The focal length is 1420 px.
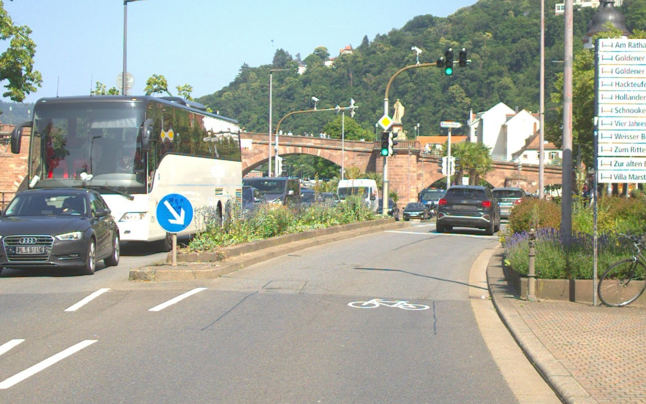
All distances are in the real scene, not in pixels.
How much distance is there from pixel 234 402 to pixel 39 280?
39.5 feet

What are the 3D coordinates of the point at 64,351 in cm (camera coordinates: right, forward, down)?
(-228, 1250, 131)

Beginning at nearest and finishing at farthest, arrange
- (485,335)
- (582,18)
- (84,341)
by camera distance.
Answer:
(84,341) < (485,335) < (582,18)

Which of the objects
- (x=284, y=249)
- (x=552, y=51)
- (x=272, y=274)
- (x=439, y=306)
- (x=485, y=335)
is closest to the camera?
(x=485, y=335)

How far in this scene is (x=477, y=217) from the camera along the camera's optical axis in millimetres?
43275

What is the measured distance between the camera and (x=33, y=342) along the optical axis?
43.0ft

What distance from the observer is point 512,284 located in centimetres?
2090

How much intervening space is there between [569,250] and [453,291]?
2.06 metres

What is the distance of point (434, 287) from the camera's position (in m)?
20.5

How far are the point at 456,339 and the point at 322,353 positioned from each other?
5.91 feet

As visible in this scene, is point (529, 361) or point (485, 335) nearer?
point (529, 361)

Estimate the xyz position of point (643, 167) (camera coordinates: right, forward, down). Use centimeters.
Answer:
(393, 1751, -42)

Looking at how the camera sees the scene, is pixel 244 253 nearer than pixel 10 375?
No

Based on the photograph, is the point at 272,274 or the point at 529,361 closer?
the point at 529,361

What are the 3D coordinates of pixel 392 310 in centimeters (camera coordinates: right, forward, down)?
(82, 1688, 127)

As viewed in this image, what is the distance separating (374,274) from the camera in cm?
2280

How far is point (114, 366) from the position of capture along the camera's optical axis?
11.6 m

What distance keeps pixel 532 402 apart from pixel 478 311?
22.6 feet

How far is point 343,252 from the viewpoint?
29.0m

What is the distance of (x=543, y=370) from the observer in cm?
1165

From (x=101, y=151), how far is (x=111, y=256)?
762 cm

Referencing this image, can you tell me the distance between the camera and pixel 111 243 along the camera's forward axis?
23864 mm

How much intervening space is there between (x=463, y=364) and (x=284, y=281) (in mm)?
9036
